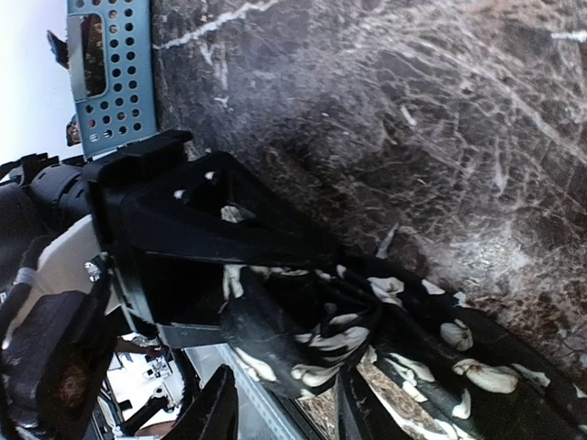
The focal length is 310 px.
How far vertically does the blue basket at (115, 118) sit from the gripper's forward line, in the gripper's own frame?
A. 6 cm down
B. 6 cm up
Answer: B
Need to know: does aligning with the blue basket at (115, 118) require a leftward move of the jaws?
A. Yes
B. No
Answer: A
How far forward must the end effector still travel before its fingertips draw even with the blue basket at (115, 118)?
A. 43 cm
B. 22 cm
Answer: B
